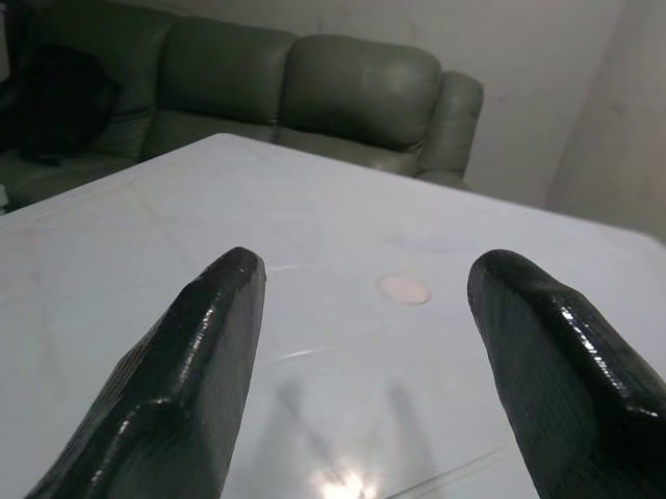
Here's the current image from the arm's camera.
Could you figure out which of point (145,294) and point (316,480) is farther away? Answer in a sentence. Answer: Point (145,294) is further.
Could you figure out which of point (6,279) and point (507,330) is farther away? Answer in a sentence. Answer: Point (6,279) is further.
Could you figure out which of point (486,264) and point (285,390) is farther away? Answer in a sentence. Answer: Point (285,390) is further.
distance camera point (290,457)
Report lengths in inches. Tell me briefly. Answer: Depth: 8.4 in.
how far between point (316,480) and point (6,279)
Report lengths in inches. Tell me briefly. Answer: Somewhere around 10.3 in.
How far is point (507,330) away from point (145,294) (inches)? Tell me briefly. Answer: About 11.3 in.
